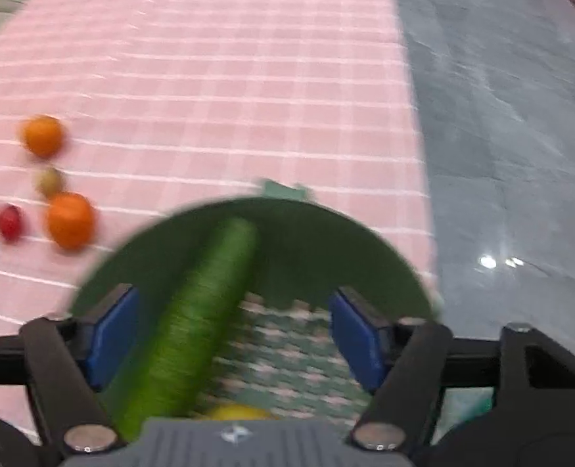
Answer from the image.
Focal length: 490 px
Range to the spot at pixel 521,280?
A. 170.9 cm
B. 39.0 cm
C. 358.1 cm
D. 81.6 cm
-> D. 81.6 cm
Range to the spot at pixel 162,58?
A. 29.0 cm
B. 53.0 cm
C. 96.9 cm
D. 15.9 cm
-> B. 53.0 cm
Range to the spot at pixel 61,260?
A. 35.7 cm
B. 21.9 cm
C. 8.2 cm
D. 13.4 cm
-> A. 35.7 cm
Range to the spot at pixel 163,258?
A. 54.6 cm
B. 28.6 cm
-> B. 28.6 cm
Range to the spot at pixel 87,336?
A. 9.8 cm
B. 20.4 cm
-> A. 9.8 cm
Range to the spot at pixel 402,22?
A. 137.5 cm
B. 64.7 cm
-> A. 137.5 cm
